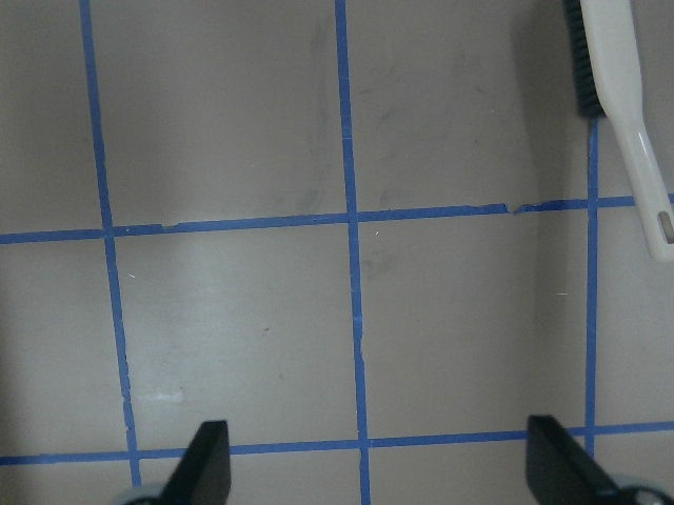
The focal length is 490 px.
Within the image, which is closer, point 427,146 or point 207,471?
point 207,471

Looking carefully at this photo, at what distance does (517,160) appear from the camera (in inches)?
18.78

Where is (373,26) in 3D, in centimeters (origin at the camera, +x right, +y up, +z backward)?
(2.8, 21.2, -46.2)

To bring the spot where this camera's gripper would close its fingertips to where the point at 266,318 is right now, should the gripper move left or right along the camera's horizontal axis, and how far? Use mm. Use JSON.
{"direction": "left", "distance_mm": 89}

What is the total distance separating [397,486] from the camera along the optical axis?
521 millimetres

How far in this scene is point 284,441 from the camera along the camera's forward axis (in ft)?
1.69

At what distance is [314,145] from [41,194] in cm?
27.7

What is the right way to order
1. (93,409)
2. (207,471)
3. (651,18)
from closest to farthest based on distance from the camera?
(207,471) → (651,18) → (93,409)

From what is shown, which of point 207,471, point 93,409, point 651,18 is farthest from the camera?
point 93,409

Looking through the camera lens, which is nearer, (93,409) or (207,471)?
(207,471)

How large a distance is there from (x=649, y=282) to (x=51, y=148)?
61.2 cm

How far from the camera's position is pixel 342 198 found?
1.584 ft

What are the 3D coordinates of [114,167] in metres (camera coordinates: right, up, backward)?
(-0.226, 0.081, -0.480)

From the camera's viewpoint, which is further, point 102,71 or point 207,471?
point 102,71

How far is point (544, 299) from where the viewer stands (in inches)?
19.46

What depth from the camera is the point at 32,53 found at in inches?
18.36

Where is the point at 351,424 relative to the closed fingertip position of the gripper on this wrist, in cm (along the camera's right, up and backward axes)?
(-0.3, -12.5, -35.3)

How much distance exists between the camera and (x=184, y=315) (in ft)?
1.64

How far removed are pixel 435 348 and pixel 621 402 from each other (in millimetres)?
205

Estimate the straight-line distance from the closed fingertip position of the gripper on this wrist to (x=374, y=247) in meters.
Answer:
0.34

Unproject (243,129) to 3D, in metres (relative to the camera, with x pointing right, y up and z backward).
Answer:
(-0.097, 0.117, -0.475)

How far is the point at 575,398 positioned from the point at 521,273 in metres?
0.15

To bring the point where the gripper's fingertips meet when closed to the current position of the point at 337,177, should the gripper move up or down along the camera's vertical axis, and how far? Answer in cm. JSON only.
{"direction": "up", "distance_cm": 13.1}

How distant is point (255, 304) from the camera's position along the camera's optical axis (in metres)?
0.50

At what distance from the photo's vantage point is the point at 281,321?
19.65 inches

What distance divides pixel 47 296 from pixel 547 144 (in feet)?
1.72

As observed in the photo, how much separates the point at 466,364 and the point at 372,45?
332mm
